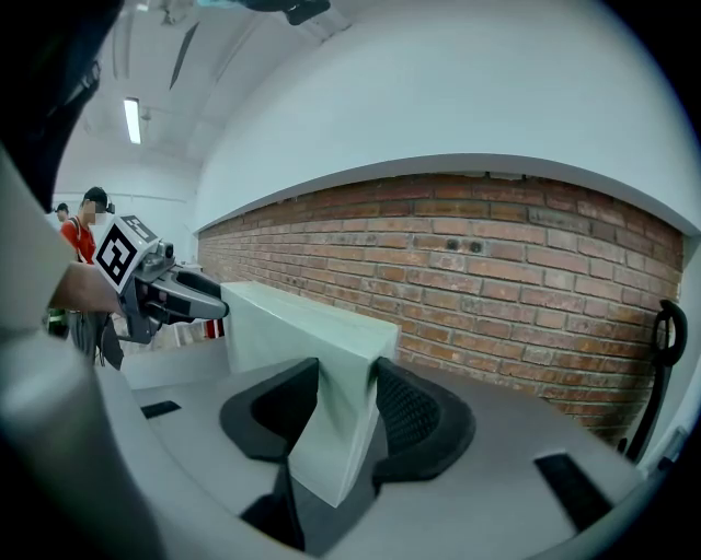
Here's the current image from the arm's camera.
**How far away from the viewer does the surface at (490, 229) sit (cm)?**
About 39.5 cm.

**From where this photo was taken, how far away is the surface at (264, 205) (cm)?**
About 95.7 cm from the camera.

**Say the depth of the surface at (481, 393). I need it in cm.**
About 37.7 cm from the camera.

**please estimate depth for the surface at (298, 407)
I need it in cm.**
Roughly 7.3 cm.

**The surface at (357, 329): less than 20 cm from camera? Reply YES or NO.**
YES

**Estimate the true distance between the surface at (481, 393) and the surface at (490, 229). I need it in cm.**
Close to 51.3 cm.

